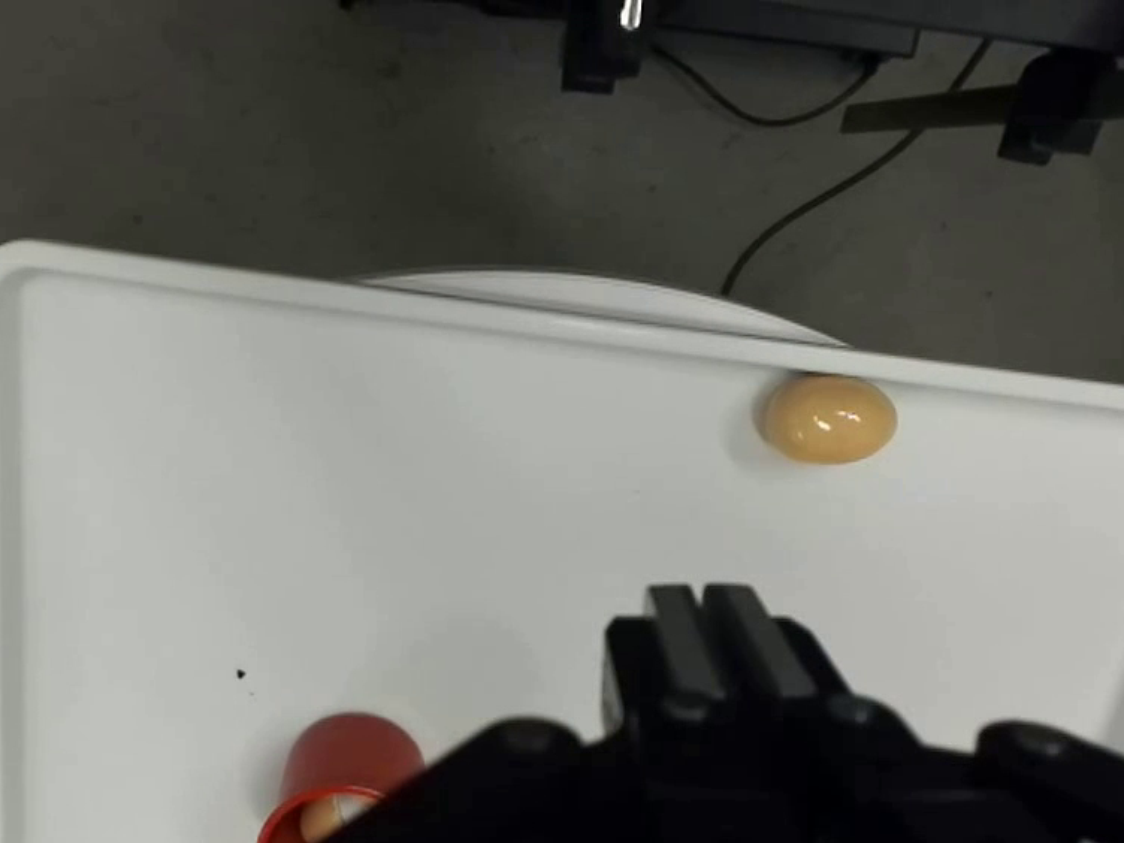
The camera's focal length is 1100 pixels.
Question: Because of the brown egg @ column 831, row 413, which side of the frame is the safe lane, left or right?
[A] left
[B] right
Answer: A

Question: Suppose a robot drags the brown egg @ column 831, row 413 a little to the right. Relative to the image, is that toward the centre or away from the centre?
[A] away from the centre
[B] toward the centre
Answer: A

